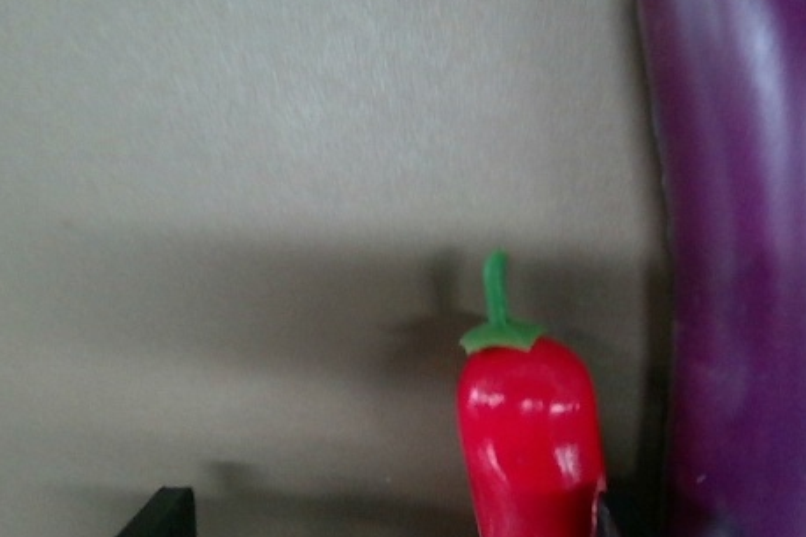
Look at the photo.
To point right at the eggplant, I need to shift 3 in to the right and 3 in up.
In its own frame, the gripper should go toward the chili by 1 in to the right and 0 in up.
